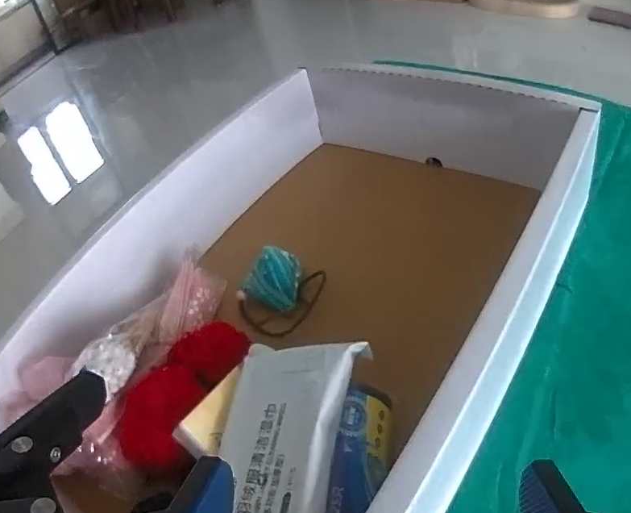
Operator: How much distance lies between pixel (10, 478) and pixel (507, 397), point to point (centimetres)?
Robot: 27.7
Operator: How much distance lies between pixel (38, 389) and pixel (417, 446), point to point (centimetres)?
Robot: 27.1
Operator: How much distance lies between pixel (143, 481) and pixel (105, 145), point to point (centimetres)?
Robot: 235.8
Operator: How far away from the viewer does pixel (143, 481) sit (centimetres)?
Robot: 28.3
